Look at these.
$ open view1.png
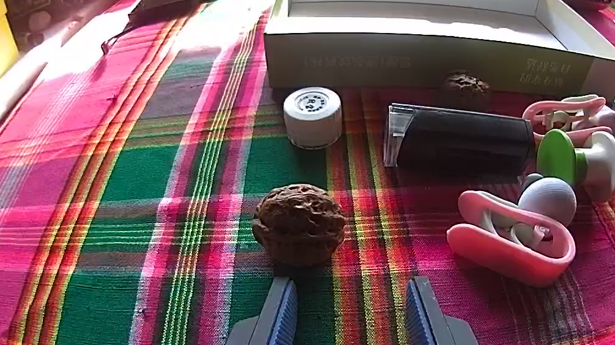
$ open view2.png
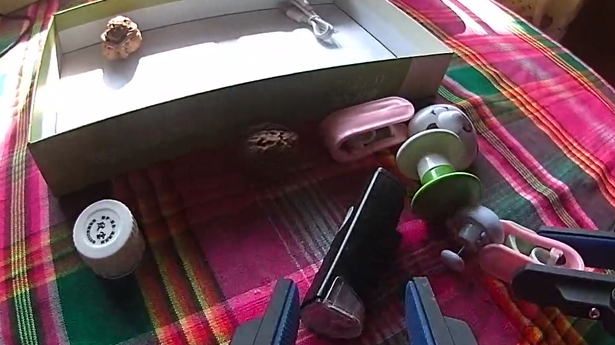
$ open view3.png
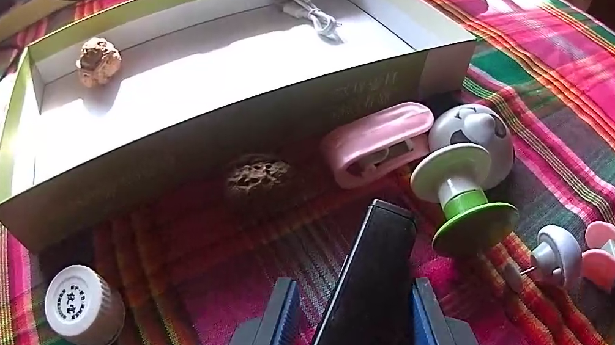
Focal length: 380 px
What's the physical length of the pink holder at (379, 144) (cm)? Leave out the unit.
5
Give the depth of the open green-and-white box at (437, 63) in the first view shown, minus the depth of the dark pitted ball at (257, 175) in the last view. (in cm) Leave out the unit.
7
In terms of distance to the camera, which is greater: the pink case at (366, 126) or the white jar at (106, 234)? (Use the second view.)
pink case
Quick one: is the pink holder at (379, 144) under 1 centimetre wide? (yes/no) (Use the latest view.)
no
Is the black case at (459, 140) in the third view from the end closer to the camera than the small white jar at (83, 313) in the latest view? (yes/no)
no
